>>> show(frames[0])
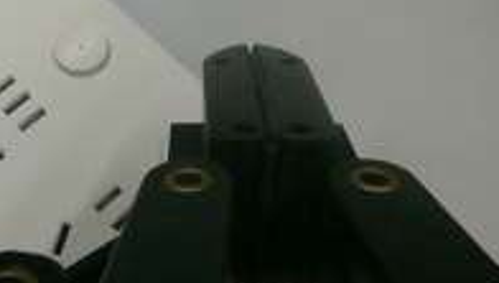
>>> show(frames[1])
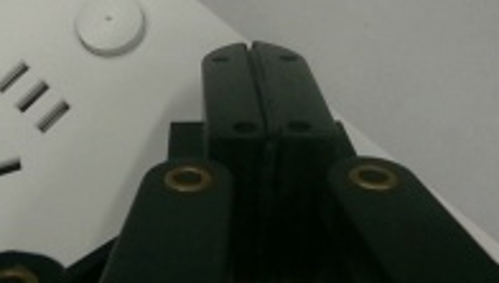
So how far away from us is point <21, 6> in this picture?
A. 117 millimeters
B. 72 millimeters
A
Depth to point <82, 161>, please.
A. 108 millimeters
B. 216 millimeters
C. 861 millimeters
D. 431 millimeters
A
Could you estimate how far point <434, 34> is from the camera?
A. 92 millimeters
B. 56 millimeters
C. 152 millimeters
C
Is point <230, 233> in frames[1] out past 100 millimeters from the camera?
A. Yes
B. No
B
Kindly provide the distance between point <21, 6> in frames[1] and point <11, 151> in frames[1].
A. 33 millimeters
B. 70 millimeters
A
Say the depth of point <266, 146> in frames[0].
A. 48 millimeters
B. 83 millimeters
B
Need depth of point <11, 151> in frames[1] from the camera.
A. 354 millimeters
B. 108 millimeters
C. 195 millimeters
B
